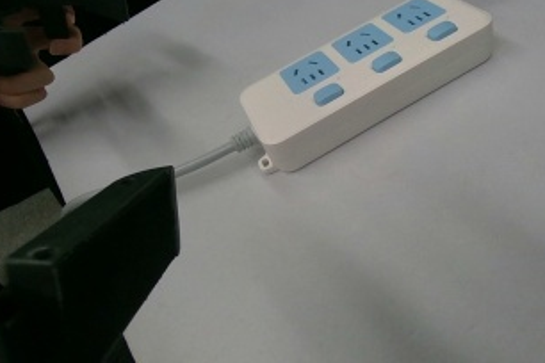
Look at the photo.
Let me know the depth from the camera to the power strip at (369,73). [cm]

Roughly 24 cm.

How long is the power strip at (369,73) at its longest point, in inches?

6 in, roughly.

